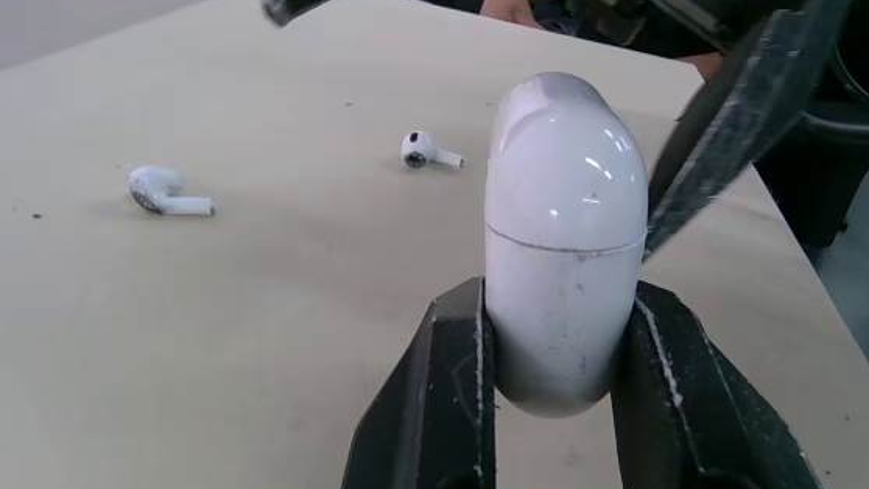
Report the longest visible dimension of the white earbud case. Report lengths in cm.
4.8 cm
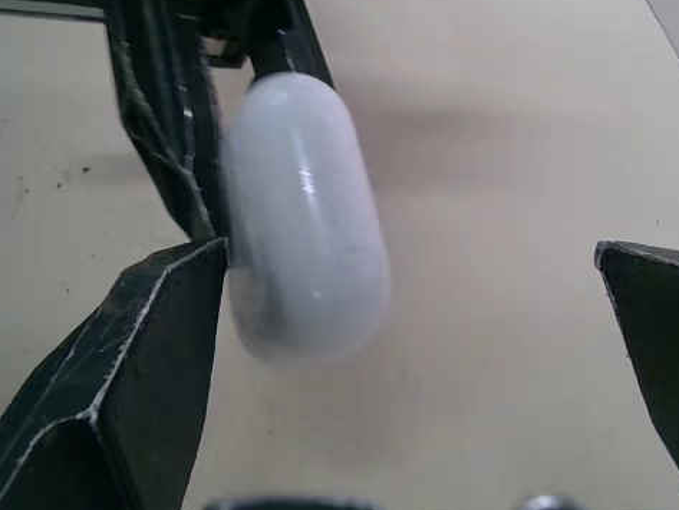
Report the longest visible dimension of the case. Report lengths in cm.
4.8 cm
